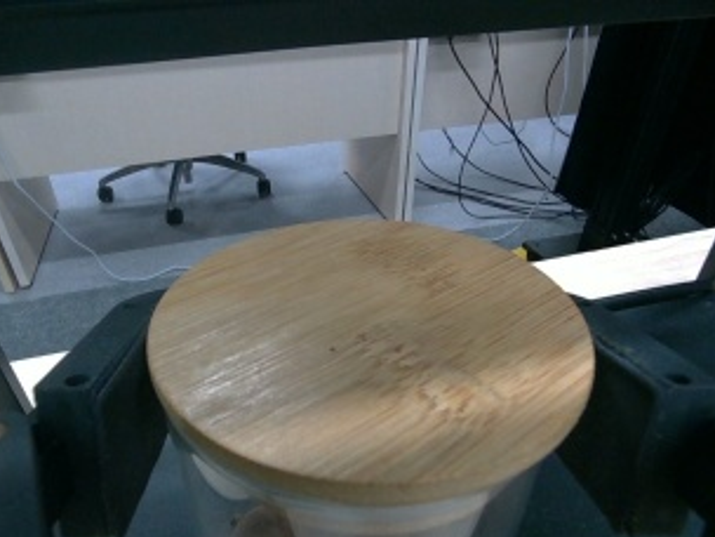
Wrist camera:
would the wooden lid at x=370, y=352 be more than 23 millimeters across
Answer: Yes
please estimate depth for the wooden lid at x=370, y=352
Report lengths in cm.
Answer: About 6.3 centimeters
